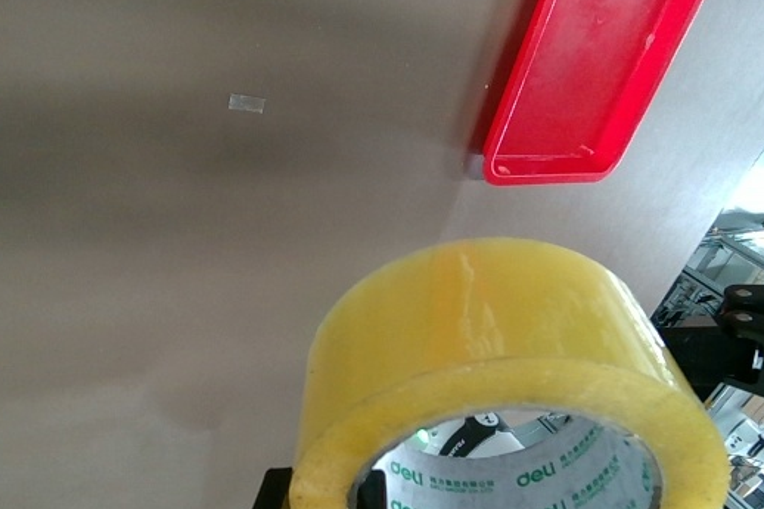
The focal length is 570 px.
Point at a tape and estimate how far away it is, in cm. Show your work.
Location: (477, 326)
Endpoints: (302, 406), (713, 426)
Size in pixels = √((713 - 302)² + (426 - 406)²) = 411 px
Actual size ≈ 9.6 cm
Distance from the camera = focal length × actual size / size in pixels = 570 × 9.6 / 411 = 13.3 cm
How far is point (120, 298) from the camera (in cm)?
53.1
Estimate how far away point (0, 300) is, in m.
0.469
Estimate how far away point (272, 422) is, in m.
0.776
